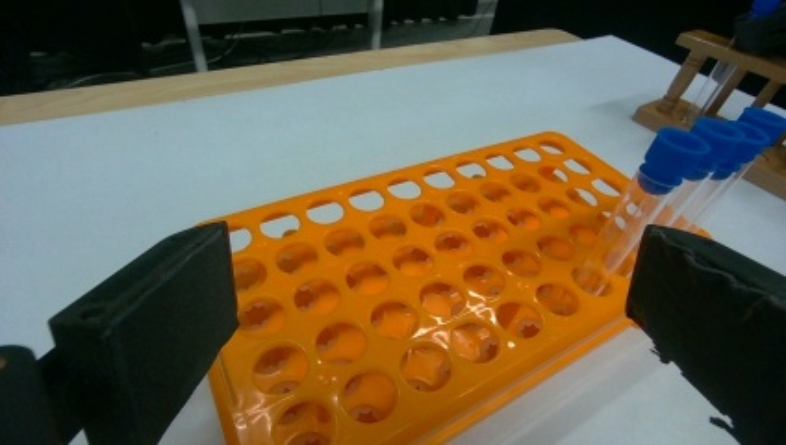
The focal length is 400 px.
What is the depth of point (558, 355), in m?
0.16
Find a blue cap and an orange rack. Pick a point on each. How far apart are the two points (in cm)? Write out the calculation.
Blue cap: pixel (677, 149), depth: about 13.1 cm
Orange rack: pixel (418, 310), depth: about 16.1 cm
Offset across the image: about 10.2 cm
Depth offset = 16.1 - 13.1 = 3.0 cm
Distance = sqrt(offset across the image^2 + depth offset^2) = sqrt(10.2^2 + 3.0^2) = 10.6 cm
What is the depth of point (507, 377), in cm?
14.6
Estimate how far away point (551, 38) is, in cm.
63.2
